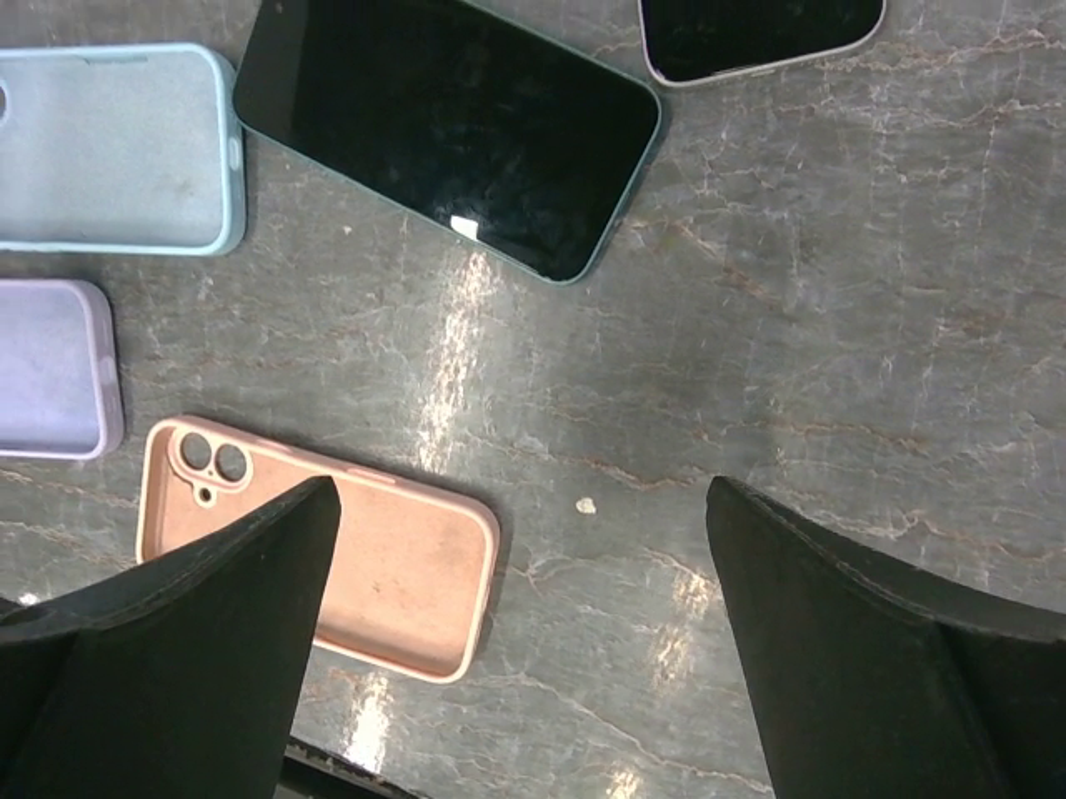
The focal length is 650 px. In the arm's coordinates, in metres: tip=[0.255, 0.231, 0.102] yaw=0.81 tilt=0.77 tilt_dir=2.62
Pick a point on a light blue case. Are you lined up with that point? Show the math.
Light blue case: pixel (120, 137)
Where the gripper would land, going straight down: (580, 429)
Gap right in the image ~ -0.184 m
Gap up in the image ~ 0.113 m
Image right, in the arm's axes = (cos(yaw), sin(yaw)) = (cos(0.81), sin(0.81)) = (0.689, 0.724)
Image up, in the arm's axes = (-sin(yaw), cos(yaw)) = (-0.724, 0.689)
Move = gap right * image right + gap up * image up = -0.184 * (0.689, 0.724) + 0.113 * (-0.724, 0.689) = (-0.209, -0.055) m
Target = tip + move = (0.255, 0.231) + (-0.209, -0.055) = (0.046, 0.176) m
Distance to move = sqrt((-0.209)**2 + (-0.055)**2) = 0.216 m
Lined up (within 0.02 m)? 0.216 >= 0.02, so no
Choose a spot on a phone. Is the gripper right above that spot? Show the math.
Phone: pixel (697, 40)
Where the gripper would land, going straight down: (580, 429)
Gap right in the image ~ 0.038 m
Gap up in the image ~ 0.126 m
Image right, in the arm's axes = (cos(yaw), sin(yaw)) = (cos(0.81), sin(0.81)) = (0.689, 0.724)
Image up, in the arm's axes = (-sin(yaw), cos(yaw)) = (-0.724, 0.689)
Move = gap right * image right + gap up * image up = 0.038 * (0.689, 0.724) + 0.126 * (-0.724, 0.689) = (-0.065, 0.114) m
Target = tip + move = (0.255, 0.231) + (-0.065, 0.114) = (0.190, 0.345) m
Distance to move = sqrt((-0.065)**2 + 0.114**2) = 0.131 m
Lined up (within 0.02 m)? 0.131 >= 0.02, so no
